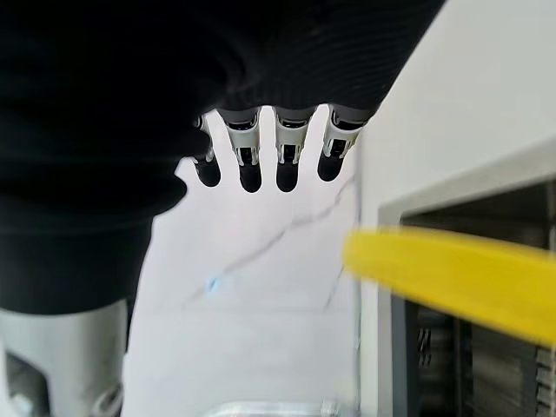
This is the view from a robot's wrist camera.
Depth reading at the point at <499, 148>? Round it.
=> 20 centimetres
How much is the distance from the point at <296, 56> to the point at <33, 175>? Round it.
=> 6 centimetres
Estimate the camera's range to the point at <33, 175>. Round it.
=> 5 centimetres
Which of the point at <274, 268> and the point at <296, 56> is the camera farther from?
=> The point at <274, 268>
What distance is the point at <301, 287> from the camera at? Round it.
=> 53 centimetres
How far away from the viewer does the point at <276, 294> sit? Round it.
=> 53 centimetres
